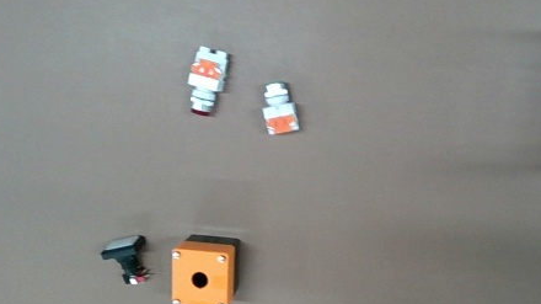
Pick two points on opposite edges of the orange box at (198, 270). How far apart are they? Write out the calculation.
Real span ≈ 7.8 cm
Edges: (173, 268), (235, 275)
Span in the image = sqrt((235 - 173)^2 + (275 - 268)^2) = 62 px
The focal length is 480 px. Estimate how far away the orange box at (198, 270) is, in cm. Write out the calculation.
Depth = focal length * real span / span in the image = 480 * 7.8 / 62 = 60.4 cm
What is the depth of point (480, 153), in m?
0.606
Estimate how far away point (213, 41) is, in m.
0.606
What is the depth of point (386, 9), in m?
0.584
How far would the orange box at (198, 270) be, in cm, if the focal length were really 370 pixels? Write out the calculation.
Depth = focal length * real span / span in the image = 370 * 7.8 / 62 = 46.5 cm
